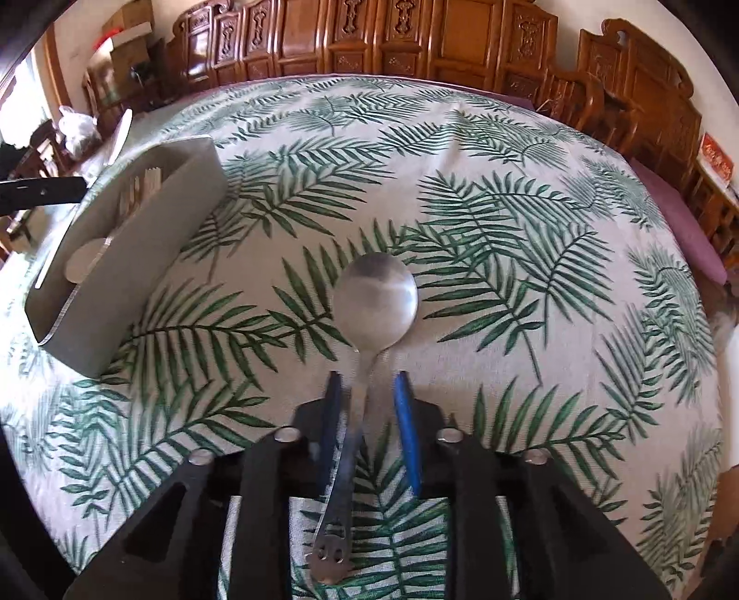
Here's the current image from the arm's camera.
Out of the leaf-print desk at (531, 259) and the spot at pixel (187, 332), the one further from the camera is the leaf-print desk at (531, 259).
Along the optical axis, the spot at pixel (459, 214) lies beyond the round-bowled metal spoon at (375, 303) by 0.049 meters.
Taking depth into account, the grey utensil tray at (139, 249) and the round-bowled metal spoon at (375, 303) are 0.159 meters apart.
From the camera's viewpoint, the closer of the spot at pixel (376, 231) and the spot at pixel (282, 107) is the spot at pixel (376, 231).
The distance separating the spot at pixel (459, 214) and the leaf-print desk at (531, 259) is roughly 0.061 meters.
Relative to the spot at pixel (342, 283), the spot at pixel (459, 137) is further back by 0.120 meters.
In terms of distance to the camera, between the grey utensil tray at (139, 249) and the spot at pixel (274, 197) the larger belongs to the spot at pixel (274, 197).
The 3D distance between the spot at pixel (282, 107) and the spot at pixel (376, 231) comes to 0.332 meters.
